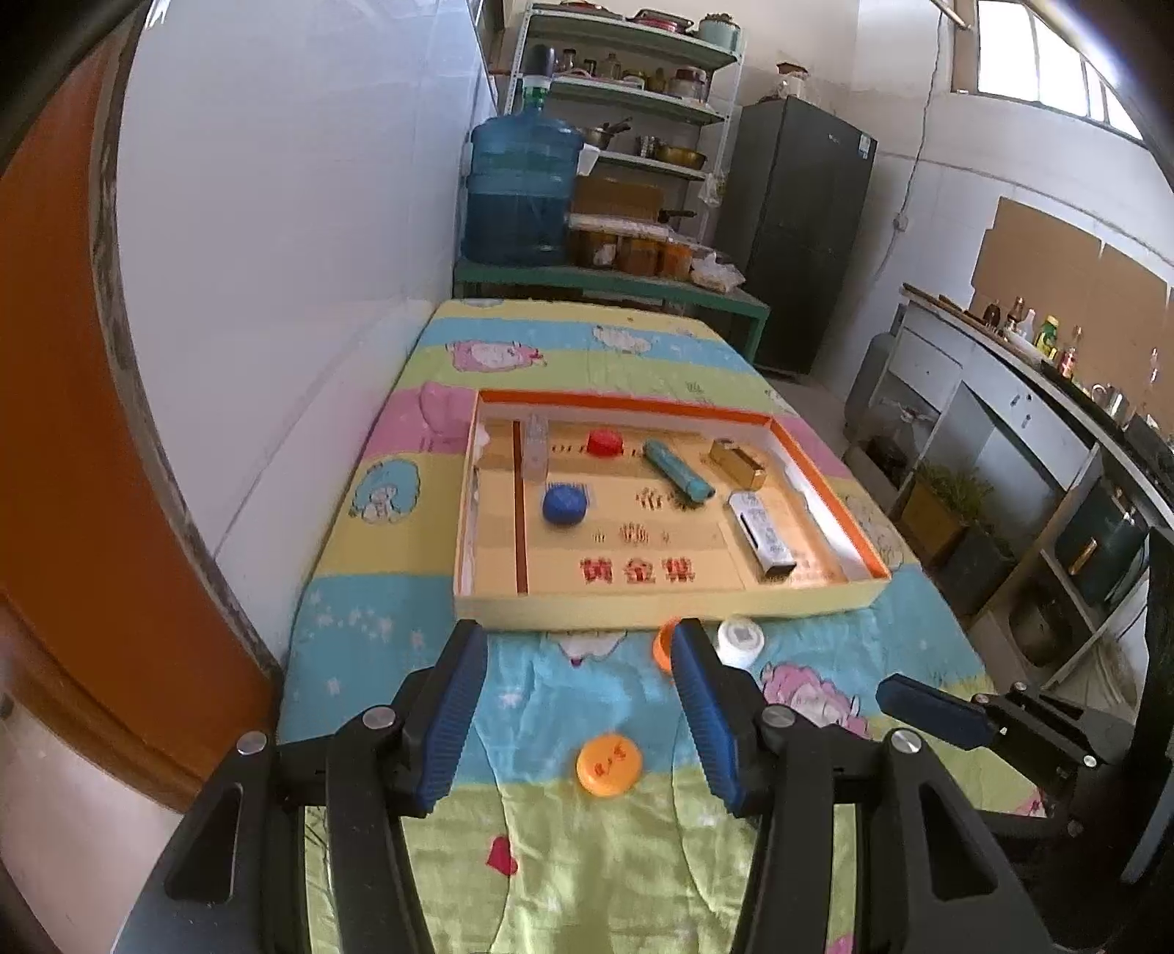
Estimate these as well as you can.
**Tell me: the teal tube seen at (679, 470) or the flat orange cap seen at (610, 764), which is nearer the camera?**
the flat orange cap

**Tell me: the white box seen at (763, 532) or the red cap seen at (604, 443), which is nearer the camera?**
the white box

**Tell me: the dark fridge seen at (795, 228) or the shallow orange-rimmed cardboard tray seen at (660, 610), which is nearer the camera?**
the shallow orange-rimmed cardboard tray

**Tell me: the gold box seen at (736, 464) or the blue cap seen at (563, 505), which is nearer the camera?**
the blue cap

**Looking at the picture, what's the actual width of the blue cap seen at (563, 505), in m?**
0.030m

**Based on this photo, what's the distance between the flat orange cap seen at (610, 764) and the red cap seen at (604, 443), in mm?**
262mm

